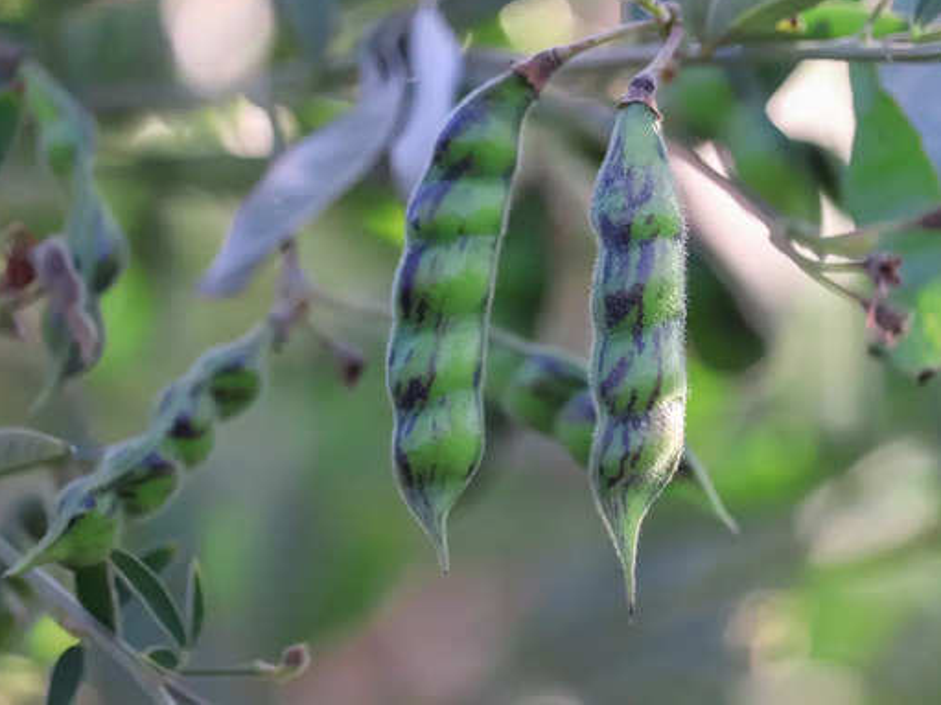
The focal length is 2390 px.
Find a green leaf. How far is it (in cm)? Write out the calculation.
Location: (903, 197)
Edge pixels: (866, 65), (936, 367)
Apparent size = sqrt((936 - 866)**2 + (367 - 65)**2) = 310 px
True size ~ 4.4 cm
Depth = focal length * true size / apparent size = 2390 * 4.4 / 310 = 33.9 cm
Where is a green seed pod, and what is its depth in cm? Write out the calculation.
Location: (636, 324)
Edge pixels: (632, 608), (639, 78)
Apparent size = sqrt((639 - 632)**2 + (608 - 78)**2) = 530 px
True size ~ 5.9 cm
Depth = focal length * true size / apparent size = 2390 * 5.9 / 530 = 26.6 cm
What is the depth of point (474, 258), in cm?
28.2
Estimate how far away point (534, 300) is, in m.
0.44
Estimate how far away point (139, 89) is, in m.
0.42
